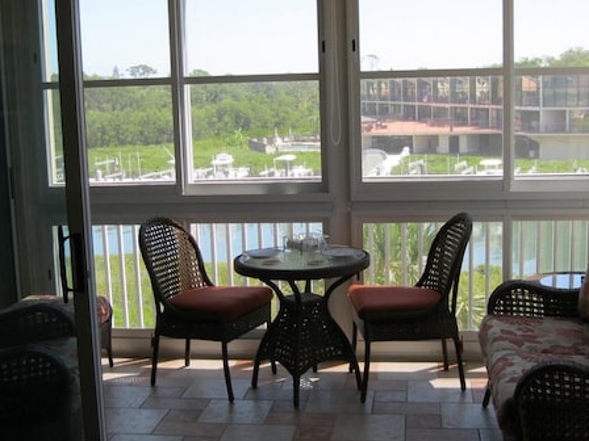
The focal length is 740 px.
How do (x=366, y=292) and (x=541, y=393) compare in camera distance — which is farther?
(x=366, y=292)

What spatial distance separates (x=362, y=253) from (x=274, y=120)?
1047 mm

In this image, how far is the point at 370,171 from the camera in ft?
14.5

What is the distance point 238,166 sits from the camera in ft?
15.0

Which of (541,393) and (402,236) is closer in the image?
(541,393)

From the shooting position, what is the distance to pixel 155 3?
14.6 ft

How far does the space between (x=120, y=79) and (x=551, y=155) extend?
262 cm

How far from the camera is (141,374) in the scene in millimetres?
4320

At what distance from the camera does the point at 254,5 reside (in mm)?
4377

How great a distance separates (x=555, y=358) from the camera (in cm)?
285

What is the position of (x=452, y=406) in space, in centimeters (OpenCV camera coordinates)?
(79, 93, 365)

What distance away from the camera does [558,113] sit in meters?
4.23

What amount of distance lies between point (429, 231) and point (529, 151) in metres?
0.75

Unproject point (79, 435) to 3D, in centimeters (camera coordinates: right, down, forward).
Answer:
(-62, 62, 219)

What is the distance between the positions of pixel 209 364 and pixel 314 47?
1984 mm

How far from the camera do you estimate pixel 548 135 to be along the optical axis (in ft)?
14.0

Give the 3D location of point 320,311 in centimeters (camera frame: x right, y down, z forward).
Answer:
(14, 50, 402)

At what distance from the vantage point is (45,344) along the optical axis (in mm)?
2162

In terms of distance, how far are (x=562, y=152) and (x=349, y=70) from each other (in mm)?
1338

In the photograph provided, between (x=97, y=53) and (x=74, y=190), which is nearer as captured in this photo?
(x=74, y=190)

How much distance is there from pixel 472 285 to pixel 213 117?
1.88m
